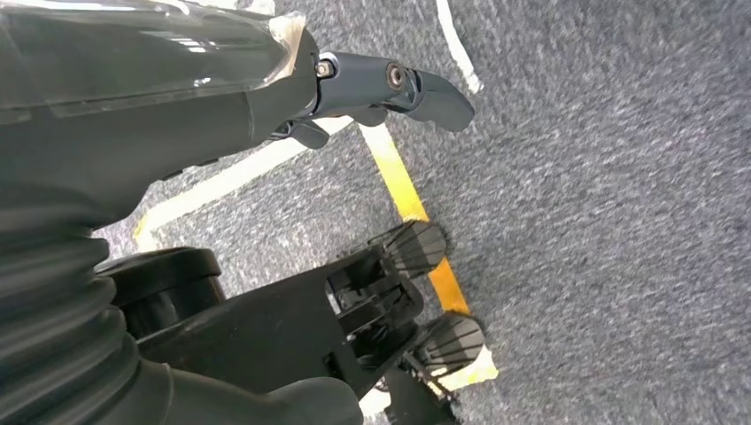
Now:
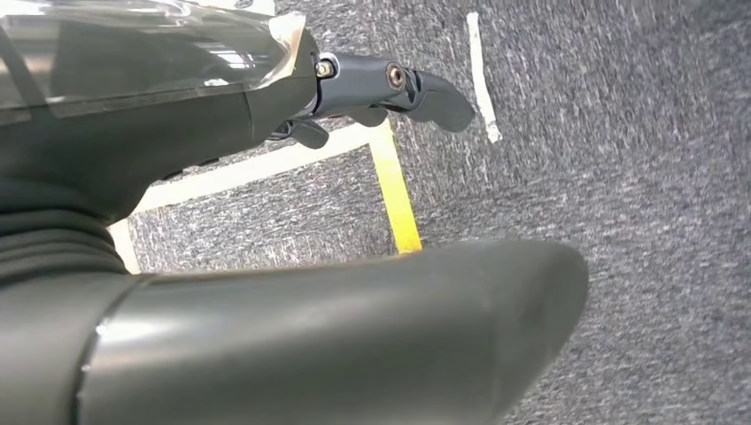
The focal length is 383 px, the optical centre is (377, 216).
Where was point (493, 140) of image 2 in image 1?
[475, 90]
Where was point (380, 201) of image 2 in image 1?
[376, 172]
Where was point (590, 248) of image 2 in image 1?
[592, 179]
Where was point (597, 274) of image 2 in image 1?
[604, 204]
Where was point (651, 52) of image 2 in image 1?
out of view
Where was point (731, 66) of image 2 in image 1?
out of view
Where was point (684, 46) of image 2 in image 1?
out of view
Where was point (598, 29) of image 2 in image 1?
out of view
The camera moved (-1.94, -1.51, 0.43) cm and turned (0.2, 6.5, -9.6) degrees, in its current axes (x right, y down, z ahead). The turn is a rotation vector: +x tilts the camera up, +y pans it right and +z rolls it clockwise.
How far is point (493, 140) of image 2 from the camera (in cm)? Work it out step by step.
Same point in image 1: (475, 90)
Lens distortion: small
Without the rotation = (475, 90) rotated by (-0.2, -6.5, 9.6) degrees = (449, 109)
Parallax in x = 449 − 493 = -44 px
Pixels from centre = 449 − 377 = 72 px
Depth = (focal length × move right − pixels from centre × move ahead) / parallax = (383 × (-1.94) − 72 × 0.43) / (-44) = (-743.02 − 30.96) / (-44) = -773.98 / (-44) = 17.6 cm
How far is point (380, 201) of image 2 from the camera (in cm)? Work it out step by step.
Same point in image 1: (376, 172)
Lens distortion: small
Without the rotation = (376, 172) rotated by (-0.2, -6.5, 9.6) degrees = (340, 170)
Parallax in x = 340 − 380 = -40 px
Pixels from centre = 340 − 377 = -37 px
Depth = (focal length × move right − pixels from centre × move ahead) / parallax = (383 × (-1.94) − (-37) × 0.43) / (-40) = (-743.02 − (-15.91)) / (-40) = -727.11 / (-40) = 18.2 cm
